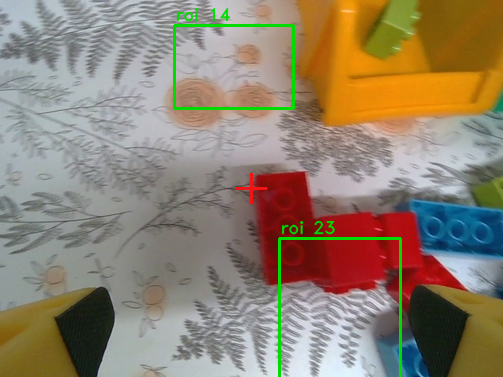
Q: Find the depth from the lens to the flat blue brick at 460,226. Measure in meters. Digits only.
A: 0.192
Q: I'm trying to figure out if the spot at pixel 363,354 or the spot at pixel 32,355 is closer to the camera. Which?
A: spot at pixel 32,355
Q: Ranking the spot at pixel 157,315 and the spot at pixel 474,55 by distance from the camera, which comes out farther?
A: spot at pixel 474,55
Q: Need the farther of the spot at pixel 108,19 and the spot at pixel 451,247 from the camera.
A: spot at pixel 108,19
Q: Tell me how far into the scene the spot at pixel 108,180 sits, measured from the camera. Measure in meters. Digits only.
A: 0.195
